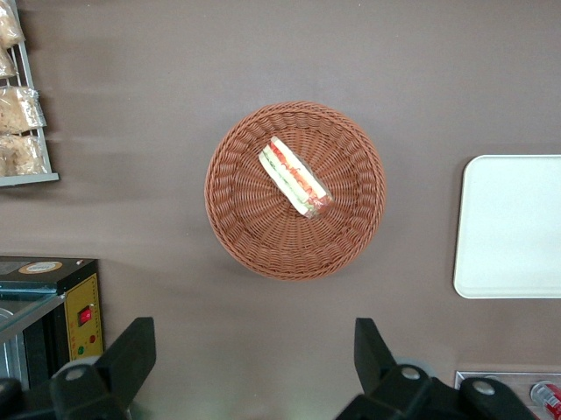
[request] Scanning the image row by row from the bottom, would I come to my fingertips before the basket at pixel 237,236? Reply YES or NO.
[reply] YES
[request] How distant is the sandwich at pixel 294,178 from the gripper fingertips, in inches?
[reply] 14.1 inches
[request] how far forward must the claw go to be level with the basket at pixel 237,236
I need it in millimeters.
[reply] 422 millimeters
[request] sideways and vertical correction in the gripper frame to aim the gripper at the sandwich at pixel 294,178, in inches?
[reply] 1.2 inches to the right / 1.9 inches up
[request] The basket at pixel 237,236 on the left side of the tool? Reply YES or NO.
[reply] YES
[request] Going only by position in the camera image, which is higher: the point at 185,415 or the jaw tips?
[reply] the jaw tips
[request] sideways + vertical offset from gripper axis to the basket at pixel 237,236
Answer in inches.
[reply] 2.5 inches to the left / 2.2 inches down
